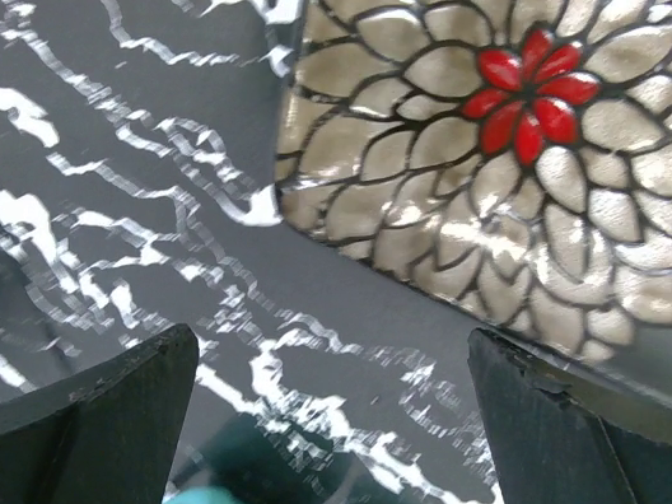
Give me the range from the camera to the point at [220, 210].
roughly 18.7 cm
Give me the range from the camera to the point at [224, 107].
roughly 16.8 cm
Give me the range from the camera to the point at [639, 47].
roughly 10.8 cm
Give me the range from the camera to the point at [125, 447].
roughly 9.7 cm
